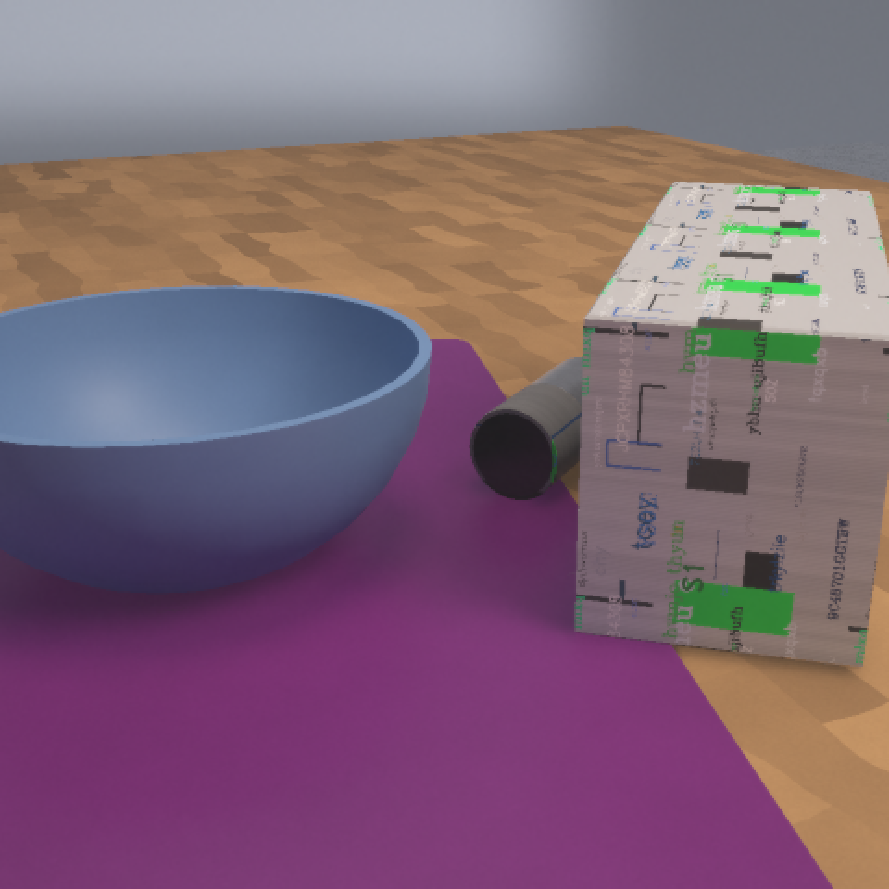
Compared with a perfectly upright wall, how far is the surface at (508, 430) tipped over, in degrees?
About 0 deg.
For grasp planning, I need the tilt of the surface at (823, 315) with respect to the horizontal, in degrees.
About 0 deg.
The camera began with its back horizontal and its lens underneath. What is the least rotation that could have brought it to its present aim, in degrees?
About 68 deg.
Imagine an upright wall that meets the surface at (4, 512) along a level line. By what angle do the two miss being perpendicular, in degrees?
About 72 deg.
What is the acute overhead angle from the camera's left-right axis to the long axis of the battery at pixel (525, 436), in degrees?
About 61 deg.
